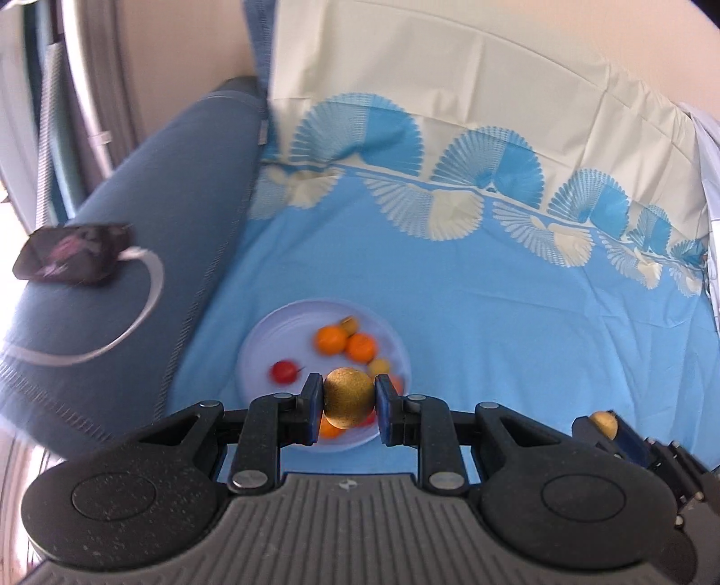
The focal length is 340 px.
Let me check the distance from the surface at (256, 451) to the surface at (565, 240). In cm, please. -> 73.5
Let me check the distance from the surface at (509, 486) to the surface at (101, 470). In cm, please. -> 8.7
Let me check the distance from the surface at (321, 460) to the surface at (231, 178). In cm, please. -> 40.3
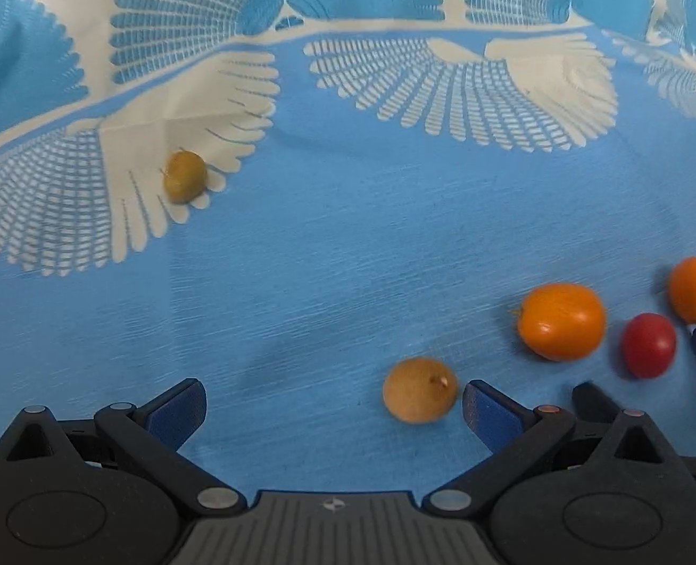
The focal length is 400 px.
Let me check the distance from the surface at (577, 157) to the surface at (274, 34). In cm, please. -> 22.7
Let me check the distance from the surface at (94, 329) to the surface at (646, 109). In cm, please. -> 41.2
Let me check the distance from the surface at (220, 19) to the surface at (132, 60). In cm, please. -> 7.1
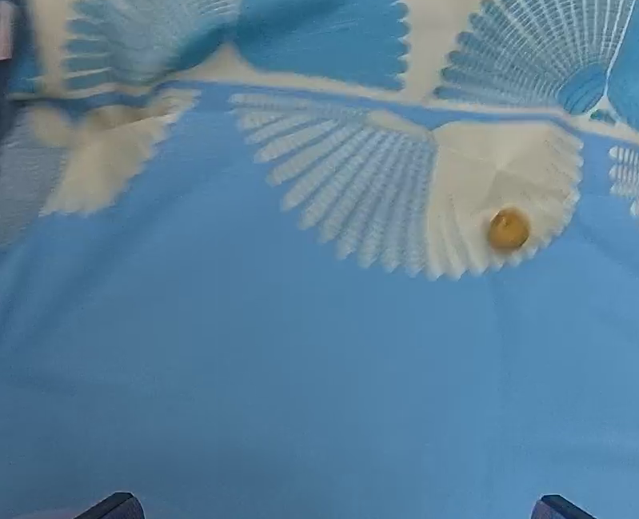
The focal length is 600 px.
Let me check the distance from the surface at (318, 87) to the surface at (129, 465). In cm, please. -> 28.0
Let me check the distance from the surface at (25, 180) to the surface at (105, 179). In cm, please. -> 7.7
Let me check the distance from the surface at (405, 153) to the surface at (537, 193). In cm, please. -> 9.6
